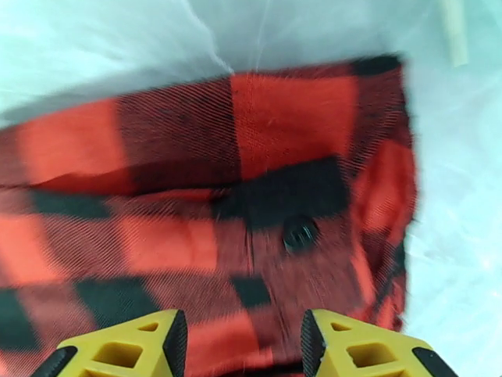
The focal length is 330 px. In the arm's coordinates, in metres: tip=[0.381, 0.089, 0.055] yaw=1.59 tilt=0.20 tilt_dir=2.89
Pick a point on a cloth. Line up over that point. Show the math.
Cloth: pixel (243, 201)
Going straight down, the gripper lands at: (244, 259)
Offset right in the picture: about 0.000 m
Offset up in the picture: about 0.023 m
Picture right, in the arm's axes = (cos(yaw), sin(yaw)) = (cos(1.59), sin(1.59)) = (-0.019, 1.000)
Picture up, in the arm's axes = (-sin(yaw), cos(yaw)) = (-1.000, -0.019)
Move = offset right * picture right + offset up * picture up = 0.000 * (-0.019, 1.000) + 0.023 * (-1.000, -0.019) = (-0.023, 0.000) m
Target = tip + move = (0.381, 0.089) + (-0.023, 0.000) = (0.358, 0.089) m
Length of the move = sqrt((-0.023)^2 + 0.000^2) = 0.023 m
Lined up already (within 0.02 m)? 0.023 >= 0.02, so no
